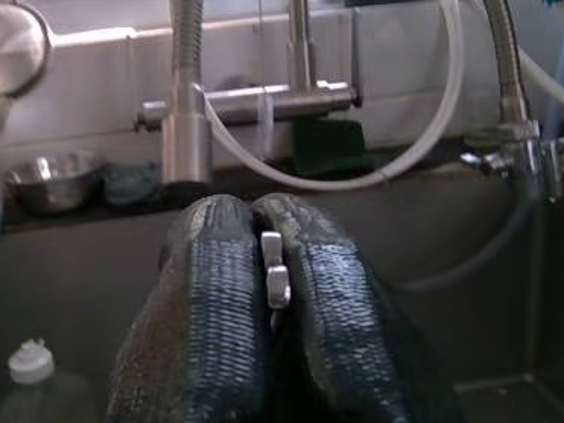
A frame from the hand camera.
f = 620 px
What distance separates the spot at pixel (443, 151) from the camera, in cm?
55.0 cm.
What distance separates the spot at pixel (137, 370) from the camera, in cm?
6.1 cm.
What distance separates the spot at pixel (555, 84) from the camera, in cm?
49.2 cm.
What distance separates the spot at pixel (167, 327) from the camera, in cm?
6.4 cm.
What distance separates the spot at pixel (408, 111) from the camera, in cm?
56.2 cm.
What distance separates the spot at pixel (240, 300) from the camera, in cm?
6.7 cm.
